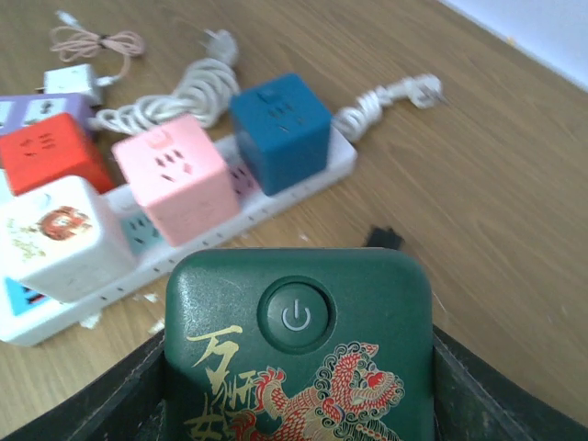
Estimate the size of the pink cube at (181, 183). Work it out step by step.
Real size ≈ 8.1 cm
Edge pixels: (154, 127), (205, 231)
Size in pixels = √((205 − 154)² + (231 − 127)²) = 116 px
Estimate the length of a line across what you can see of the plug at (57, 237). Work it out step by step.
Real size ≈ 7.7 cm
Edge pixels: (37, 188), (83, 296)
Size in pixels = √((83 − 37)² + (296 − 188)²) = 117 px
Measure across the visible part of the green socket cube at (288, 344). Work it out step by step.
Real size ≈ 5.5 cm
Edge pixels: (165, 344), (432, 344)
Size in pixels = 432 − 165 = 267 px
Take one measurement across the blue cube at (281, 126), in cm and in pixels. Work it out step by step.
Real size ≈ 7.9 cm
Edge pixels: (261, 84), (307, 177)
Size in pixels = √((307 − 261)² + (177 − 84)²) = 104 px
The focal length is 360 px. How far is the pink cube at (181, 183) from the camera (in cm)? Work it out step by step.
Depth = focal length × real size ÷ size in pixels = 360 × 8.1 ÷ 116 = 25.1 cm
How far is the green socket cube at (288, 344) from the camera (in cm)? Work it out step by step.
Depth = focal length × real size ÷ size in pixels = 360 × 5.5 ÷ 267 = 7.4 cm
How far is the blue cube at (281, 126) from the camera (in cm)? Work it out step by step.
Depth = focal length × real size ÷ size in pixels = 360 × 7.9 ÷ 104 = 27.3 cm
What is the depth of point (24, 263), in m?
0.201
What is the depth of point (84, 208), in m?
0.218
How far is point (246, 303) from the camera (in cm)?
7.2
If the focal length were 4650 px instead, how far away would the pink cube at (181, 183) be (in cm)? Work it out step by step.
Depth = focal length × real size ÷ size in pixels = 4650 × 8.1 ÷ 116 = 324.7 cm
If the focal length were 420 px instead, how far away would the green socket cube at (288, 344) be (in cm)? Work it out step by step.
Depth = focal length × real size ÷ size in pixels = 420 × 5.5 ÷ 267 = 8.7 cm
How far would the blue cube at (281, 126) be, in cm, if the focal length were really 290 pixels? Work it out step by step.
Depth = focal length × real size ÷ size in pixels = 290 × 7.9 ÷ 104 = 22.0 cm
